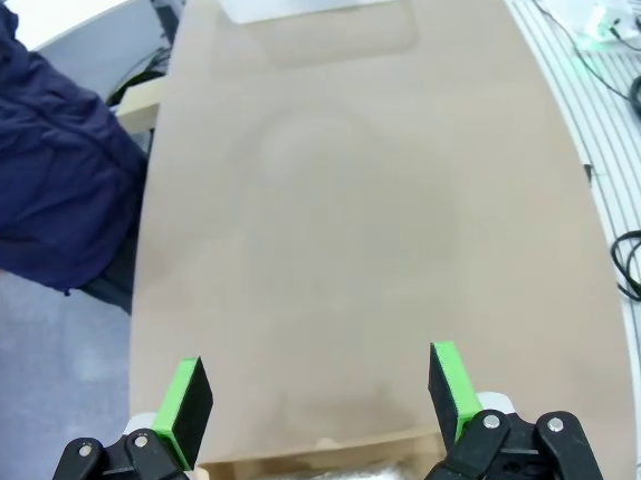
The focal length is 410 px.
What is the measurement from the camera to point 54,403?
145.5 cm

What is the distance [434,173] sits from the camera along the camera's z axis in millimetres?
476

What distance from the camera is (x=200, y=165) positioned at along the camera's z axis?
537 millimetres

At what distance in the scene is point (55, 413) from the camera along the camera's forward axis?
1.436 meters

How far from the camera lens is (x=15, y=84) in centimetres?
42.8

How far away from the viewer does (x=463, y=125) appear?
0.494 meters

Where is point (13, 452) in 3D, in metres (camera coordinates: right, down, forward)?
(-1.517, 1.048, 1.390)

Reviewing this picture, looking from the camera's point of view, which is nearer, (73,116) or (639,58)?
(73,116)

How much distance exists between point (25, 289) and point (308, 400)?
1.974m

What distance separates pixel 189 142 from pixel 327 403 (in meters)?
0.401

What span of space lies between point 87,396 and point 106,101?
1456 millimetres

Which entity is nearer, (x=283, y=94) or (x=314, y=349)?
(x=314, y=349)

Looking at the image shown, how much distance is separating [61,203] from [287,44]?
1.404 ft

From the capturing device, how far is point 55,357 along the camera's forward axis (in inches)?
60.24

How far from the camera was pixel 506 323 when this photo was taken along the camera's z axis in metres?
0.401

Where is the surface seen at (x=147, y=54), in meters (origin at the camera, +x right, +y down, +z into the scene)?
(-0.940, -1.025, 1.929)

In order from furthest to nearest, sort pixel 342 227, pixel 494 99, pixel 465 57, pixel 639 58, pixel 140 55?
pixel 140 55 > pixel 639 58 > pixel 465 57 > pixel 494 99 > pixel 342 227

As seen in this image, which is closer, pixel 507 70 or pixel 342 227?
pixel 342 227

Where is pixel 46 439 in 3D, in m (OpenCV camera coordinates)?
(-1.256, 0.910, 1.397)

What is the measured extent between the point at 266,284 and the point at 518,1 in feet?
2.791

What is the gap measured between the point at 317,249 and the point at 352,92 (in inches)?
9.23

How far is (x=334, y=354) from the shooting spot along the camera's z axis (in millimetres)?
420

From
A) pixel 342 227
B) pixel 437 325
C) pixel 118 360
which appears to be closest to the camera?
pixel 437 325
